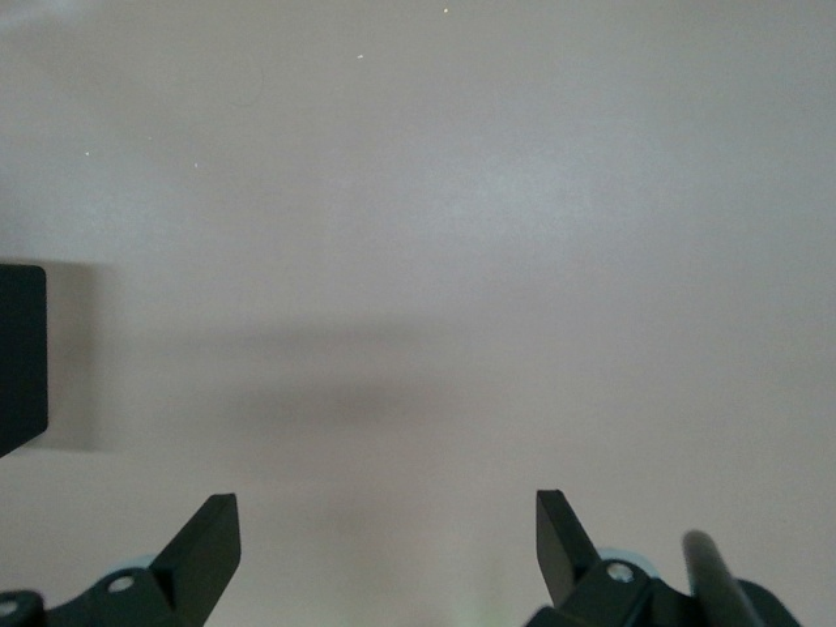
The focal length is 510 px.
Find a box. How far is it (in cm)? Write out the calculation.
Location: (20, 353)
Endpoints: (24, 265), (24, 444)
Apparent size = 444 - 265 = 179 px
Actual size ~ 22.4 cm
Depth = focal length * actual size / apparent size = 510 * 22.4 / 179 = 63.8 cm
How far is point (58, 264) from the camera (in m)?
0.64
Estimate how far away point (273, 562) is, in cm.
68.3
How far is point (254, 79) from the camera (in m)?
0.61
